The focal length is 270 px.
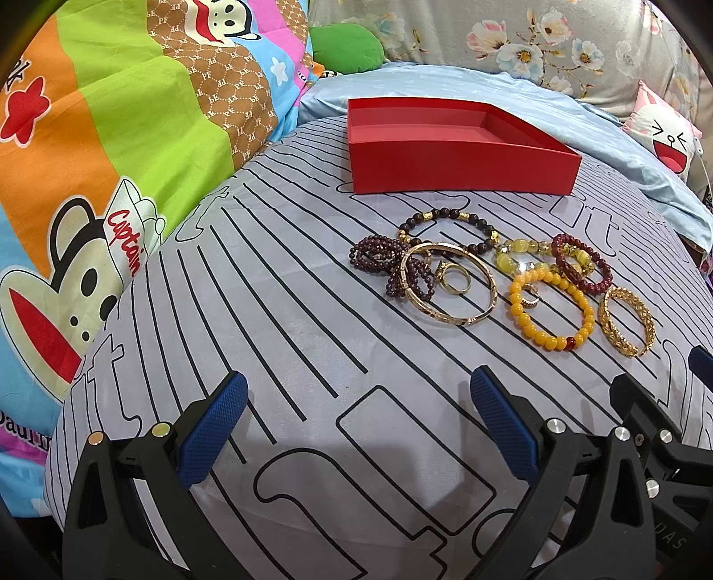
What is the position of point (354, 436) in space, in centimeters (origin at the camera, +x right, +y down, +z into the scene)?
(-0.1, 6.4, 10.8)

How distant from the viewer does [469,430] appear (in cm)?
10.4

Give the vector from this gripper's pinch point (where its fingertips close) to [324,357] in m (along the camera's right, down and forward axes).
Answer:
(-0.016, -0.001, 0.005)

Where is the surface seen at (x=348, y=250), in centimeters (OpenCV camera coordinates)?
(-0.5, -2.7, 18.6)

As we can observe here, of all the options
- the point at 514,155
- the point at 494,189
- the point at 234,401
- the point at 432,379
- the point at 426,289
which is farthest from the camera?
the point at 494,189

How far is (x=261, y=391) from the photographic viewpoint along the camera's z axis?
124mm

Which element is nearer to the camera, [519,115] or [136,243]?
[136,243]

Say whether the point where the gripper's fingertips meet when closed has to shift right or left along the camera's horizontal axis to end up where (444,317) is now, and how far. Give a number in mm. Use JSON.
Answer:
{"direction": "right", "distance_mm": 47}

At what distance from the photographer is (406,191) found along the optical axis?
0.231 meters

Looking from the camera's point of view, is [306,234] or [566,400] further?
[306,234]

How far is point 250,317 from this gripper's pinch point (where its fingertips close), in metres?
0.070

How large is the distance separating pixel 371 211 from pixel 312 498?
196 mm

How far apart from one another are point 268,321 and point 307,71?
0.650 m

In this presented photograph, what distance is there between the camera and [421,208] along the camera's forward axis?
21.3 cm

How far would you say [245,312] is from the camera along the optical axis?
0.158m

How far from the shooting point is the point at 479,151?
0.198 m

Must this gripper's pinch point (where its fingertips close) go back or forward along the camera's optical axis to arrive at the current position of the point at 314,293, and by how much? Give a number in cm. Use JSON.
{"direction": "forward", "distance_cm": 3.3}

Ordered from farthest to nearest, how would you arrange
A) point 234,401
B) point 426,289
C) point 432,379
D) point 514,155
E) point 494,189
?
1. point 494,189
2. point 514,155
3. point 426,289
4. point 432,379
5. point 234,401

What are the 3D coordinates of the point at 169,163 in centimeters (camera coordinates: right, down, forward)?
(-21.4, -14.4, 23.6)

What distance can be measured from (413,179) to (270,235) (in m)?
0.129

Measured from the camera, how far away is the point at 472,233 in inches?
7.50

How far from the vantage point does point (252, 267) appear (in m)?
0.183

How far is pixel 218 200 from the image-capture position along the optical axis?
252mm

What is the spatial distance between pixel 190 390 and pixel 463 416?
14.1 centimetres

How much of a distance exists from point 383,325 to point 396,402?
0.043 m

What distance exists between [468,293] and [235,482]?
16.1cm

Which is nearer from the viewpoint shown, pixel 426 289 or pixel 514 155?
pixel 426 289
